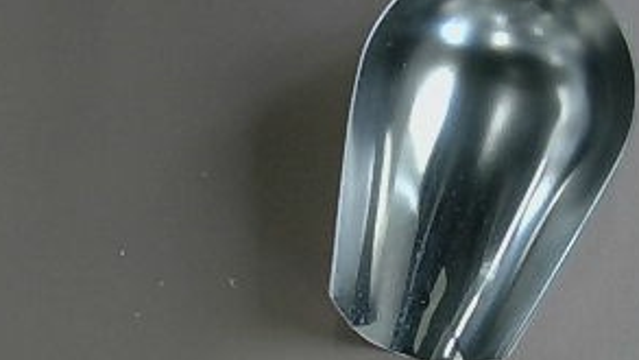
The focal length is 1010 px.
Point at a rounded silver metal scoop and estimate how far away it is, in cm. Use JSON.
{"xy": [489, 125], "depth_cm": 36.2}
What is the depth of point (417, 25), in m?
0.351
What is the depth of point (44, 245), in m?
0.385
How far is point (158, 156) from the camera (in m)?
0.386
